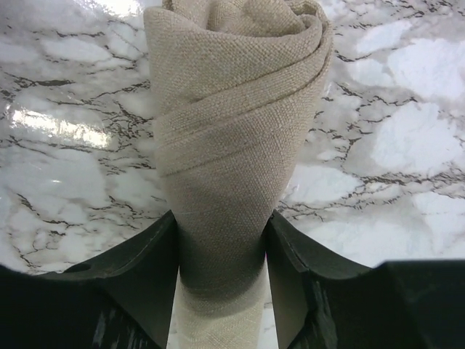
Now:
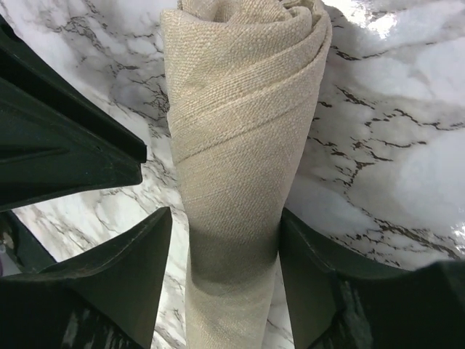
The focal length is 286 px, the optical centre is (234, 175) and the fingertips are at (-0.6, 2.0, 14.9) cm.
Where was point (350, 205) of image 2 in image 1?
[344, 174]
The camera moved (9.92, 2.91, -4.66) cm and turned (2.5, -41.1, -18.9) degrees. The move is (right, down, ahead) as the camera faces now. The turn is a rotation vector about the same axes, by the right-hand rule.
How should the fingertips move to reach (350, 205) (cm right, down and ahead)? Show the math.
Same point in image 1: (344, 174)
Lens distortion: small
With the camera's turn undone = (344, 174) rotated by (-2.5, 41.1, 18.9) degrees = (750, 321)
Shift in x = 750 − 350 = 400 px
Pixels from centre = 750 − 234 = 516 px
Depth = (focal length × move right − pixels from centre × move ahead) ÷ shift = (286 × 9.92 − 516 × (-4.66)) ÷ 400 = (2837.12 − (-2404.56)) ÷ 400 = 5241.68 ÷ 400 = 13.1 cm
Right of the camera = (x − centre x) × depth ÷ focal length = (350 − 234) × 13.1 ÷ 286 = 5.3 cm
Down from the camera = (y − centre y) × depth ÷ focal length = (205 − 175) × 13.1 ÷ 286 = 1.4 cm
Offset = (right, down, depth) − fingertips = (5.3, 1.4, 13.1) − (-0.6, 2.0, 14.9) = (5.9, -0.6, -1.8) cm
Between the fingers? no
